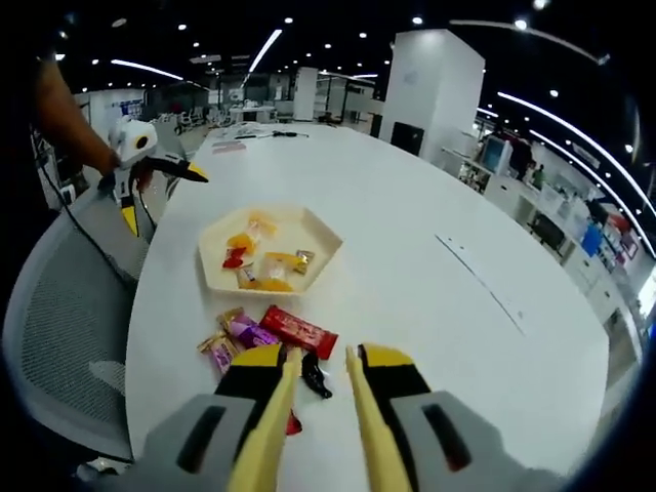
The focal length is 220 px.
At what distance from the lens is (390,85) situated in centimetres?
248.3

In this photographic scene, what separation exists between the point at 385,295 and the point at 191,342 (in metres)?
0.260

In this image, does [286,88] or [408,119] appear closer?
[408,119]

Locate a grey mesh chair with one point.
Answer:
[60,328]

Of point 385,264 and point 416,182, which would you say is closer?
point 385,264

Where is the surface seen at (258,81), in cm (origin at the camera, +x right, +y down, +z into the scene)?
(-190.3, -496.3, 464.7)

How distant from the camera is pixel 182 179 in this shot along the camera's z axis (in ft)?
1.754

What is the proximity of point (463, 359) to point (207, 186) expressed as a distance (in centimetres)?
65.7

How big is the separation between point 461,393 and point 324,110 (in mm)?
6773

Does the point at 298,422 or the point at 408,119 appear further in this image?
the point at 408,119

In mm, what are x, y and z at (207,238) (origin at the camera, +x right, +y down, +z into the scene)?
(-182, -20, 303)

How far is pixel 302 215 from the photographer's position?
1.268 feet

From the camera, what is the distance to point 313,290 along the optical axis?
284 millimetres

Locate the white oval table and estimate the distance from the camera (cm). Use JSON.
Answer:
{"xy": [431, 226], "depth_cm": 46.6}

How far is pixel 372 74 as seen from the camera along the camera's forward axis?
475.8 cm

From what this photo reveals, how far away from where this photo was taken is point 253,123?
124.5 cm

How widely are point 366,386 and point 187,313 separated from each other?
245 millimetres

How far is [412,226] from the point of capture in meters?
0.455

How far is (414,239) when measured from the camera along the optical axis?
412 millimetres

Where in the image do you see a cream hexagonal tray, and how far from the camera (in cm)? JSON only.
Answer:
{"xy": [321, 244], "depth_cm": 34.5}
